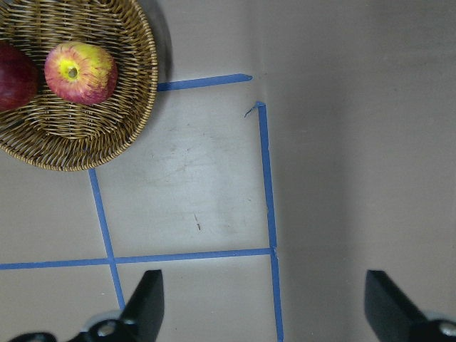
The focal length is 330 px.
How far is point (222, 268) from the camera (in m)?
0.481
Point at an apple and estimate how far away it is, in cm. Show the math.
Pixel: (80, 69)
Edges: (73, 102), (87, 44)
Size in the image = √((87 - 73)² + (102 - 44)²) = 60 px
Physical size ≈ 6.3 cm
Depth = focal length · physical size / size in the image = 330 · 6.3 / 60 = 34.6 cm
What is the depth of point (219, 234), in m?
0.466
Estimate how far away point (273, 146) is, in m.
0.424
